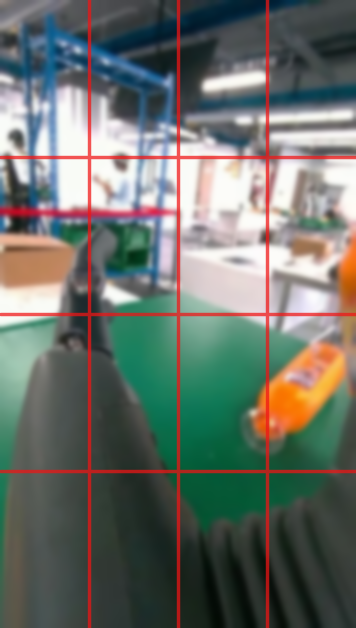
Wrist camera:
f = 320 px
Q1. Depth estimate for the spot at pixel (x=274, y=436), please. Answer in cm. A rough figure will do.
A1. 40 centimeters

